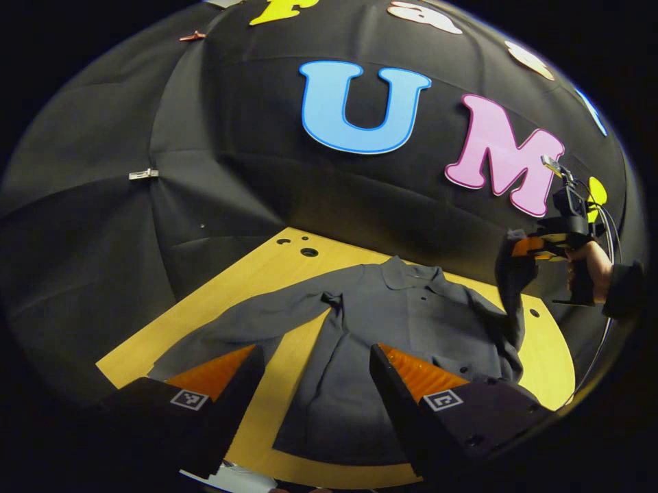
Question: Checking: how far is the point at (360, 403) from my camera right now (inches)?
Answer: Estimated at 9.2 inches.

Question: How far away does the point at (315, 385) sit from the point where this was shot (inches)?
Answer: The depth is 10.0 inches.

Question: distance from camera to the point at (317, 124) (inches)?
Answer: It's about 19.6 inches away.

